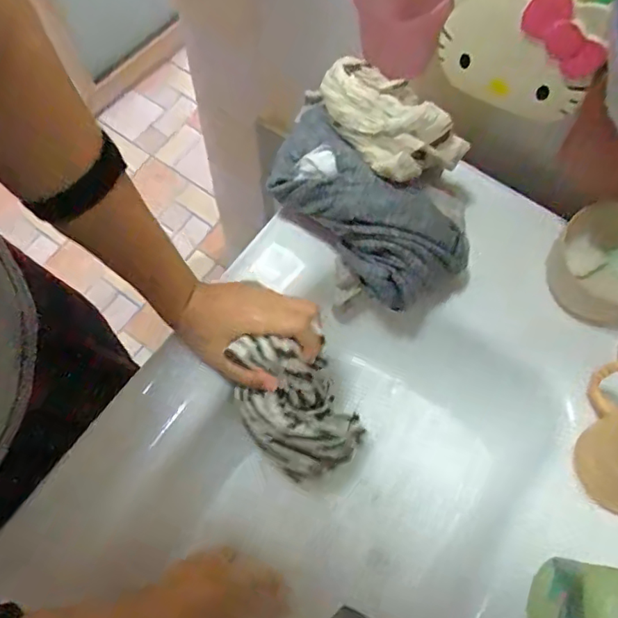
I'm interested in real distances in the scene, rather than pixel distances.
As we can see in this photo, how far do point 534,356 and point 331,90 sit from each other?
31.2cm

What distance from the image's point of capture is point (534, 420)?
20.46 inches

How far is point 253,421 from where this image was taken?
0.477m

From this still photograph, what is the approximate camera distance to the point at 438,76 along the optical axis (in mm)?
512

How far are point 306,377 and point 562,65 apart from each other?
31.3 cm

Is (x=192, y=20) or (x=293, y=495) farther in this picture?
(x=192, y=20)

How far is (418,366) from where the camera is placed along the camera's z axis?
581 mm

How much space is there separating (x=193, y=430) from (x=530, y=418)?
34.9 cm

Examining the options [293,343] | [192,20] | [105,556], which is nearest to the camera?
[293,343]

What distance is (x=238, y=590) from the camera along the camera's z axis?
21.08 inches

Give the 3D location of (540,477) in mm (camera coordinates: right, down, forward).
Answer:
(223, 165, 511)

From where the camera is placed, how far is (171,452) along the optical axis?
0.568 metres

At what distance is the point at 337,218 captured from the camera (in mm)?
500

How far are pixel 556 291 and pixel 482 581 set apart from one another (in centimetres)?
29.3

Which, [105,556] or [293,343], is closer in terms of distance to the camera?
[293,343]

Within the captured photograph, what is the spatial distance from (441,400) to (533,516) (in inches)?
5.59

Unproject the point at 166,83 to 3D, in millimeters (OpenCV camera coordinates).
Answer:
(-458, -706, 1757)

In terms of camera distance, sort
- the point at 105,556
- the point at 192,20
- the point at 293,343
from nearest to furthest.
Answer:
the point at 293,343
the point at 105,556
the point at 192,20

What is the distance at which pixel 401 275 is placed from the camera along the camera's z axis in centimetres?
49.6

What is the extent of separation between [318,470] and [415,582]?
15.9 centimetres

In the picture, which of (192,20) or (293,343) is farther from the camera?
(192,20)

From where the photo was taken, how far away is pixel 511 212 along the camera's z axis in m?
0.567

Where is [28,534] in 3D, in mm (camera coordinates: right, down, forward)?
(-290, 232, 507)
